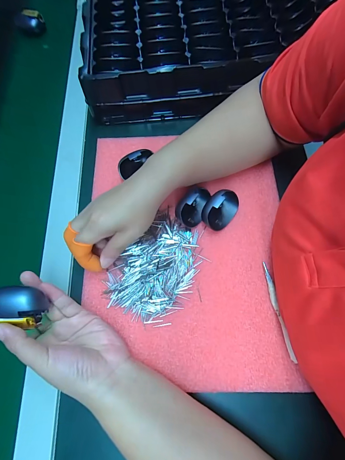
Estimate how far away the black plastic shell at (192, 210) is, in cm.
32.7
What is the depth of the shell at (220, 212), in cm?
32.4
